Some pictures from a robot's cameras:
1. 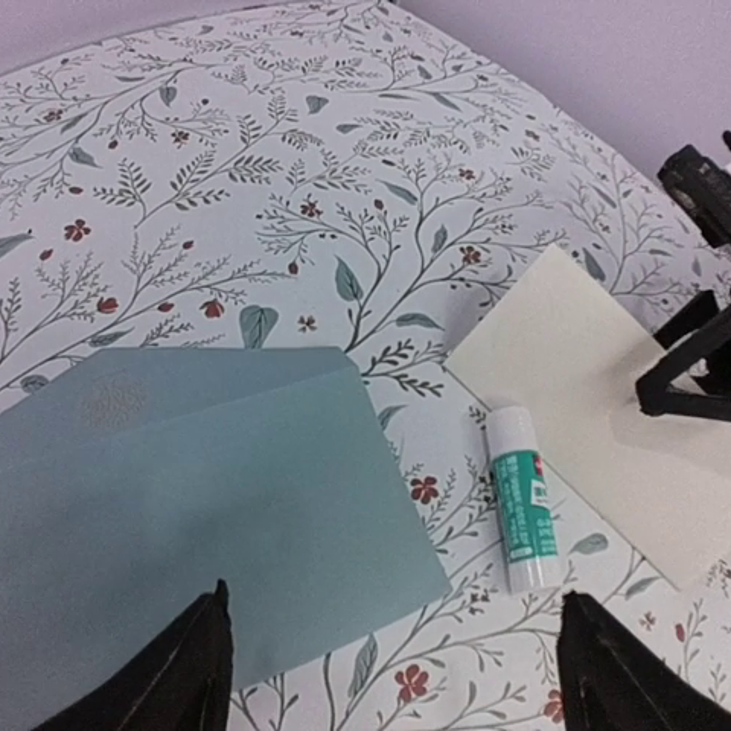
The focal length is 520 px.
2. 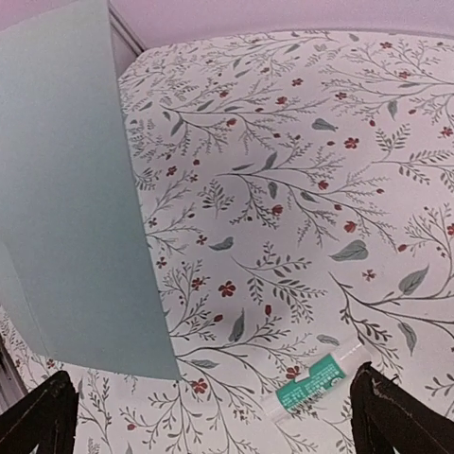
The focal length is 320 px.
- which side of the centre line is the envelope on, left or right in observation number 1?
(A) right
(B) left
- B
